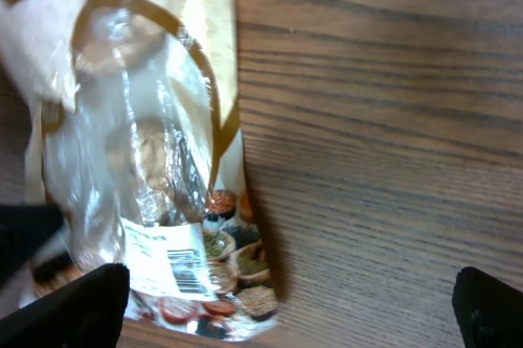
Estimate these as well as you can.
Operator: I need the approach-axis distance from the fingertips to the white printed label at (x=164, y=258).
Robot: 5.5 cm.
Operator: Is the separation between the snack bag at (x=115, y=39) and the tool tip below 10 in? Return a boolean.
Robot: True
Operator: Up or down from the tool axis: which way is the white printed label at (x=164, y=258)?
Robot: Down.
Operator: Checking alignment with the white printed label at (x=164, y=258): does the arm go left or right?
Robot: Left.
